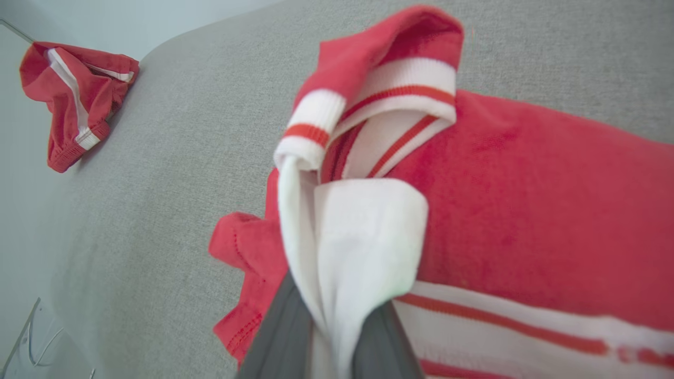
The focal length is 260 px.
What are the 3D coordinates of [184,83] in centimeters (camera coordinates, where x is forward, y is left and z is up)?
(30.2, 18.0, 12.2)

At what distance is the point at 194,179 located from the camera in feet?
0.719

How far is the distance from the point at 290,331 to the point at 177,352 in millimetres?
162

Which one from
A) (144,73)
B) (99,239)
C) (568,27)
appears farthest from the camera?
(144,73)

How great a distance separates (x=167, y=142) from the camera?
0.261 metres

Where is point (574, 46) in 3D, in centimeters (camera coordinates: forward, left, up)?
(14.1, -13.6, 8.0)

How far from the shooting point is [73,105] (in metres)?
0.309

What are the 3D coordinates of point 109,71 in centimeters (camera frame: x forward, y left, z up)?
(36.3, 33.2, 16.8)

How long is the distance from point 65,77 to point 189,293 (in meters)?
0.349

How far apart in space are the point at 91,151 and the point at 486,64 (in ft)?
1.552

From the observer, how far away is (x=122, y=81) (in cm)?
37.4

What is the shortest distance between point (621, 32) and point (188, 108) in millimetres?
343

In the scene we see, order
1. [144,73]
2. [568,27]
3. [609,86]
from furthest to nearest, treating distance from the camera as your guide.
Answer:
1. [144,73]
2. [568,27]
3. [609,86]

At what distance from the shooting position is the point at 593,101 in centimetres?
12.5

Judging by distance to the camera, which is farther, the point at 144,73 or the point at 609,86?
the point at 144,73

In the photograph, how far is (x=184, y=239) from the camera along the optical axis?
0.199 meters

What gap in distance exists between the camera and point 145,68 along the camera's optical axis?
39.5cm

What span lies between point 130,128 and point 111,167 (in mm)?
54

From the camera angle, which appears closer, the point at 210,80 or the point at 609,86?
the point at 609,86

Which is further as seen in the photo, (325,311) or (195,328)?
(195,328)

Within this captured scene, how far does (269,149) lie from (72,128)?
11.98 inches

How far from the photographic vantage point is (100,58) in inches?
14.06

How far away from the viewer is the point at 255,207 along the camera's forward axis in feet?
0.583
